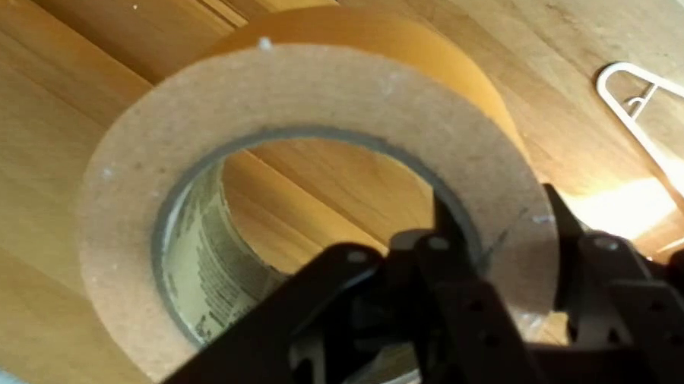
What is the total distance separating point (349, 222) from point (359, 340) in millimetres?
147

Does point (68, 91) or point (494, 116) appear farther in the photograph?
point (68, 91)

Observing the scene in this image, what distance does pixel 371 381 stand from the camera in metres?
0.16

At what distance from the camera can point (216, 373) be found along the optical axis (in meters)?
0.09

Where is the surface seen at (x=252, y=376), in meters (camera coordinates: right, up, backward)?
(-0.014, -0.029, -0.090)

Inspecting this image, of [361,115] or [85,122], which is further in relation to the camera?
[85,122]

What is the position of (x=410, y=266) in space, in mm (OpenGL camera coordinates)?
(15, -16, -123)

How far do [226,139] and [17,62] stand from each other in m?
0.15

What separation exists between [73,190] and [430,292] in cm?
20.8

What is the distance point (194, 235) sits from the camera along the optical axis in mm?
169

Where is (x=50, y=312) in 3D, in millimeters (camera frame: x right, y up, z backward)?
(-156, -64, -319)

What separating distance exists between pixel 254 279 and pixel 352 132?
89 mm

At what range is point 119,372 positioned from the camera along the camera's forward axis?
0.34 metres

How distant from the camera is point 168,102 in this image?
0.12 metres

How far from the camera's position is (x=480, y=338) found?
8.9 cm

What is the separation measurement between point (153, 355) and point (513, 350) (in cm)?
10.9

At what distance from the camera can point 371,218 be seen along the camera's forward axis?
0.902 feet

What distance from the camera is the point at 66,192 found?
0.857 feet

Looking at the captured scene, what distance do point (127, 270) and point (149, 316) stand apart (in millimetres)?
15

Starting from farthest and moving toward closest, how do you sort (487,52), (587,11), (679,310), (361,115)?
1. (487,52)
2. (587,11)
3. (361,115)
4. (679,310)

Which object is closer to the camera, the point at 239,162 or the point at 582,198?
the point at 239,162

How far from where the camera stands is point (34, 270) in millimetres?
300

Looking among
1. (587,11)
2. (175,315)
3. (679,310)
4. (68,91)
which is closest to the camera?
(679,310)
